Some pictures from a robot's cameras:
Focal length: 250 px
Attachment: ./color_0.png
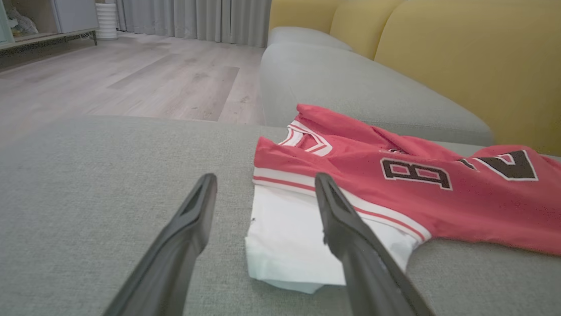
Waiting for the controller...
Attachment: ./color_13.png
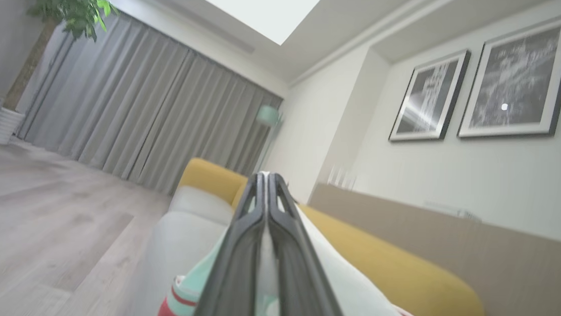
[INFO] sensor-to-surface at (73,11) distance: 2256 millimeters.
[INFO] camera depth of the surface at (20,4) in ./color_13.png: 2043 millimeters.
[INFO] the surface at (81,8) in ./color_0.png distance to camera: 1972 millimeters.
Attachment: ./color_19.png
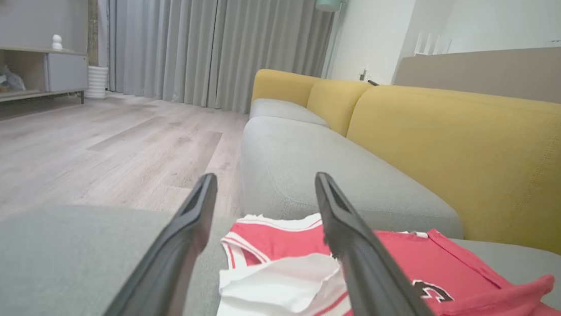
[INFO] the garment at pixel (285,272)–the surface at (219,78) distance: 3550 millimeters.
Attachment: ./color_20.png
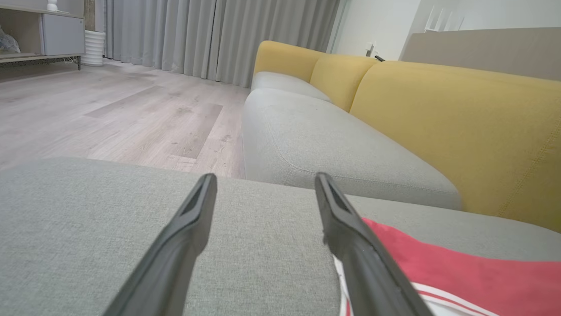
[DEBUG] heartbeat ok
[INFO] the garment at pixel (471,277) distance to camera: 257 millimeters.
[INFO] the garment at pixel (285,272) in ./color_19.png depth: 236 millimeters.
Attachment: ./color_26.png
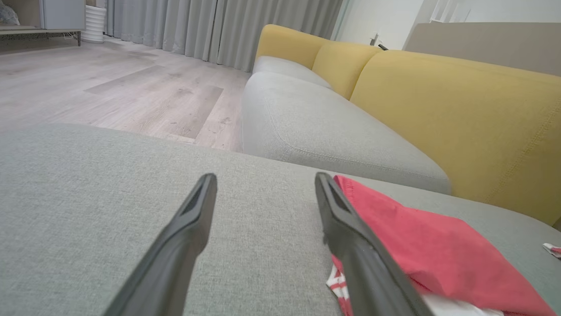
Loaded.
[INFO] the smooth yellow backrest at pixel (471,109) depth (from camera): 782 millimeters.
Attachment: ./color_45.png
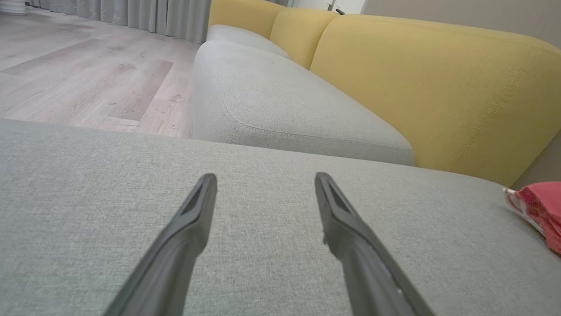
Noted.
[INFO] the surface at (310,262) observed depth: 179 millimeters.
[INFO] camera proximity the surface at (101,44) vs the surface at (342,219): The surface at (342,219).
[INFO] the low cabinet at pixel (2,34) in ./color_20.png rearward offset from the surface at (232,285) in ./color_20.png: 1351 millimeters.
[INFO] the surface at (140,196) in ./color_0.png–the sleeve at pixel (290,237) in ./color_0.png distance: 135 millimeters.
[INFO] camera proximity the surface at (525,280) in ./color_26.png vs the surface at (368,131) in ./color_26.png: The surface at (525,280) in ./color_26.png.
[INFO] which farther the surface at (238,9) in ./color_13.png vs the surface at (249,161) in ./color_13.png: The surface at (249,161) in ./color_13.png.
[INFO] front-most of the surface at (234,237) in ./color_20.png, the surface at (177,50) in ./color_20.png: The surface at (234,237) in ./color_20.png.
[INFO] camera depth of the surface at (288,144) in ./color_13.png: 2937 millimeters.
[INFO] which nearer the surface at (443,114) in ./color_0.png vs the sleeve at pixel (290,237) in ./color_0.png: The sleeve at pixel (290,237) in ./color_0.png.
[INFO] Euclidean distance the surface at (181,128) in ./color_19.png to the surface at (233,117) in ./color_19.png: 1049 millimeters.
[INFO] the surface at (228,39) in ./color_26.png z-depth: 3312 millimeters.
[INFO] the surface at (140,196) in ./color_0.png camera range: 209 millimeters.
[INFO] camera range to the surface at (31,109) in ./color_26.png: 994 millimeters.
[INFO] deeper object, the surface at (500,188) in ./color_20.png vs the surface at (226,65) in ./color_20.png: The surface at (226,65) in ./color_20.png.
